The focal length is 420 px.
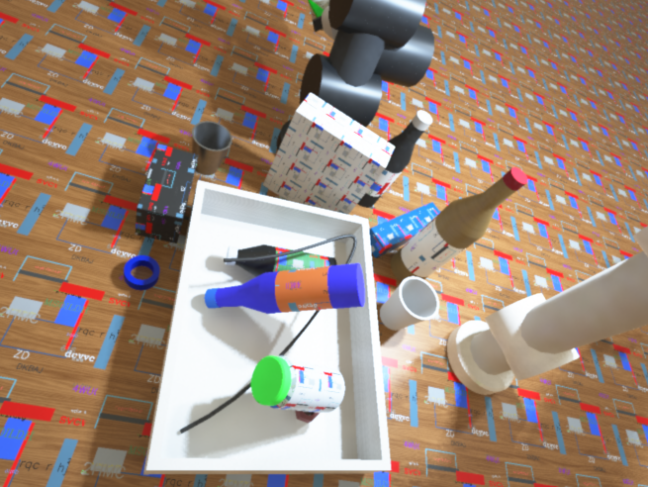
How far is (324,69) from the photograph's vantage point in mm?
691

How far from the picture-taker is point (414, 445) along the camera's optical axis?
653 mm

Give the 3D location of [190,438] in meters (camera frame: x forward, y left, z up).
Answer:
(0.537, 0.172, -0.252)

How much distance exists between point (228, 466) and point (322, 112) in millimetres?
514

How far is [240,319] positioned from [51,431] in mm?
266

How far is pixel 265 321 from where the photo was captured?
0.658m

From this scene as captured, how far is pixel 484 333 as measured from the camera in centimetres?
74.0

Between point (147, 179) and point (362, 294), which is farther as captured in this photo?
point (147, 179)

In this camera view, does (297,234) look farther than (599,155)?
No

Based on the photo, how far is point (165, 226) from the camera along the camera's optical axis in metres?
0.627

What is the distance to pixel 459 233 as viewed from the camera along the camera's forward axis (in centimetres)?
66.8

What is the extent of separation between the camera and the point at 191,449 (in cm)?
53.1

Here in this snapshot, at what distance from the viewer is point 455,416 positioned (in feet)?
2.325

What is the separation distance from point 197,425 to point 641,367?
99.8 cm

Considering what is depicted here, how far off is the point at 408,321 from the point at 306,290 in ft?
0.723

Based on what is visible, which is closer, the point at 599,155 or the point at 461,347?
the point at 461,347

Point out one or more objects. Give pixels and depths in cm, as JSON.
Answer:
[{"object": "bottle", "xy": [453, 229], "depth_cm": 67.1}, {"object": "box", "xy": [165, 194], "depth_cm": 61.8}]

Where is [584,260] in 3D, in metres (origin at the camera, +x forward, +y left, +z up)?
(1.091, -0.684, -0.046)
